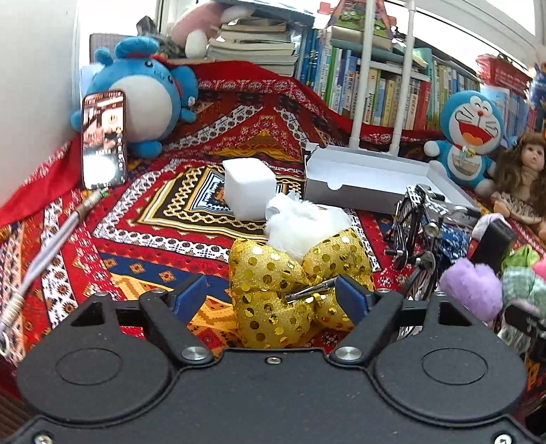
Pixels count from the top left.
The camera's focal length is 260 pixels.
Query: What's the camera's distance to the white cube at (249, 186)? A rough figure will do. Write numbers in words.
Result: twenty-eight centimetres
Query: Which is further into the scene, the spot at (194, 48) or the gold sequin bow at (292, 284)?
Result: the spot at (194, 48)
Query: What depth does the camera see the spot at (365, 216) at? A rough figure will do. Write numbers in words.
Result: thirty-four centimetres
Query: Give an estimate of the distance between the gold sequin bow at (292, 284) and the spot at (365, 216). A rough figure will do. Write numbers in words.
Result: twenty centimetres
Query: farther from camera: the spot at (310, 313) than the spot at (483, 330)?
Result: yes
Query: depth from camera for the spot at (318, 274)
A rough figure will do. Write numbers in words.
Result: eighteen centimetres
Query: From the camera's point of view, is the spot at (415, 237) or the spot at (196, 121) farther away?
Result: the spot at (196, 121)
Query: Tell me the distance between the spot at (196, 121) and the white cube at (249, 186). A rough figure will do. Write numbers in words.
Result: thirty-five centimetres
